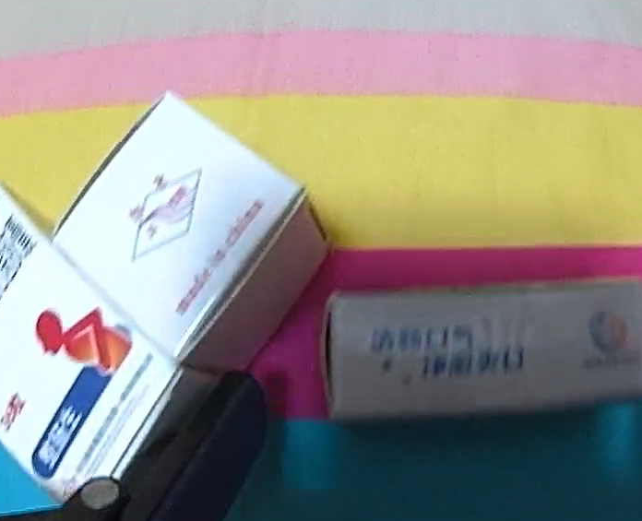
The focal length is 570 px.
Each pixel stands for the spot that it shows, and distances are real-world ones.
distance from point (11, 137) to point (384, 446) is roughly 5.8 inches
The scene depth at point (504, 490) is 4.9 inches.
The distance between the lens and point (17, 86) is 6.6 inches.
